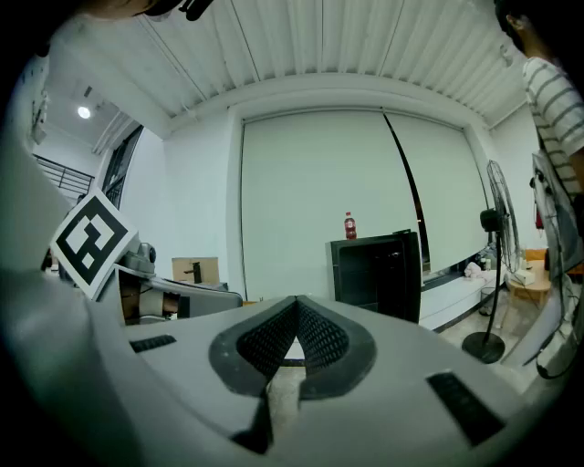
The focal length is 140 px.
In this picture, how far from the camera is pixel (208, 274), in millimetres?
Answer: about 1020 mm
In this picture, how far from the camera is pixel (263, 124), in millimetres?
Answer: about 1421 mm
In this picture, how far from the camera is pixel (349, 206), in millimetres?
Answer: about 1178 mm
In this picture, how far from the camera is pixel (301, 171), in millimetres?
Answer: about 1276 mm
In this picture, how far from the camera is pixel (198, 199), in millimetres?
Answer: about 1149 mm
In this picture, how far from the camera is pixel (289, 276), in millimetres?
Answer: about 1174 mm
